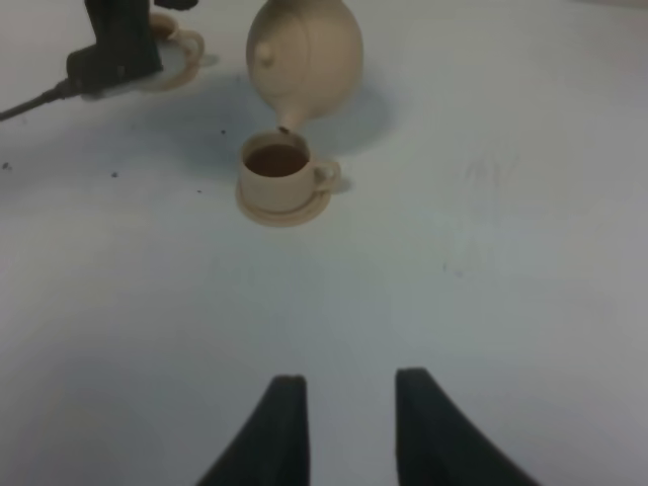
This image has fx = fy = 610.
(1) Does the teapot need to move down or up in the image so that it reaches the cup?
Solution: down
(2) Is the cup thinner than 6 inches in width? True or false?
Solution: true
